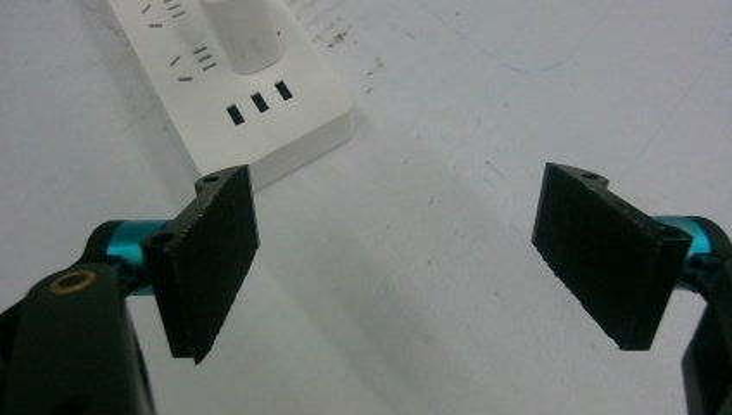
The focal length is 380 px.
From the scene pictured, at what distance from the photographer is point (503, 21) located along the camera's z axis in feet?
0.836

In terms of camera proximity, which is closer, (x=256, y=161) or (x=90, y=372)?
(x=90, y=372)

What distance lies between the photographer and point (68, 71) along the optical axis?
0.232m

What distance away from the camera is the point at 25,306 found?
0.060 m

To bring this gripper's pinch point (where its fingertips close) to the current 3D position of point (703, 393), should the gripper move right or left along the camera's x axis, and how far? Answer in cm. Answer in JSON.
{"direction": "right", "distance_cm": 4.5}

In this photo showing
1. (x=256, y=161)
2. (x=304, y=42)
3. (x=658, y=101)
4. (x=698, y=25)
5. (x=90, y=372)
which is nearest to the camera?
(x=90, y=372)

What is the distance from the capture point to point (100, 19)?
24.6 centimetres

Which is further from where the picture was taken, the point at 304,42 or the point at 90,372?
the point at 304,42

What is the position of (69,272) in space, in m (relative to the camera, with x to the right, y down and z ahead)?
(-0.054, 0.012, 0.068)

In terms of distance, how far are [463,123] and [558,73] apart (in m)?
0.076

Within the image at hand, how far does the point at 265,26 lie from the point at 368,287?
15.2 centimetres

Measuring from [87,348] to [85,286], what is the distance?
0.054 ft

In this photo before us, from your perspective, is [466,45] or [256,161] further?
[466,45]

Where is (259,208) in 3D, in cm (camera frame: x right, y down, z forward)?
(-5.8, 0.1, 20.7)

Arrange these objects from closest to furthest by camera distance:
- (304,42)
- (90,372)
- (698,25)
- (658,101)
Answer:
(90,372) < (304,42) < (658,101) < (698,25)

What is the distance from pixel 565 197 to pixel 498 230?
11.4cm

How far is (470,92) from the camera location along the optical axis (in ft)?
0.772

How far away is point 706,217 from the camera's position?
0.697 ft

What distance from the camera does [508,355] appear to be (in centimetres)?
18.6

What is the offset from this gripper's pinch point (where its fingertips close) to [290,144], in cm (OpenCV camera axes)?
(-4.6, -3.8, 7.6)

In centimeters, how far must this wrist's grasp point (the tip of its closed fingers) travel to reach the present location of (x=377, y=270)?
8.9

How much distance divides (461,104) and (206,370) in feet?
0.668

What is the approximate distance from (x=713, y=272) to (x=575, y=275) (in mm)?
27

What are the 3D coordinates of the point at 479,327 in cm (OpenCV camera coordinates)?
(5.7, 6.1, 19.0)

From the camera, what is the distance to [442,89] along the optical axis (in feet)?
0.772

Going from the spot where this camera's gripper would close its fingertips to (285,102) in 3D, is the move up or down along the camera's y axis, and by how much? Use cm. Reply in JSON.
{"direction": "up", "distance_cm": 6.0}

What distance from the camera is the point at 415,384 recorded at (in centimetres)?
18.0
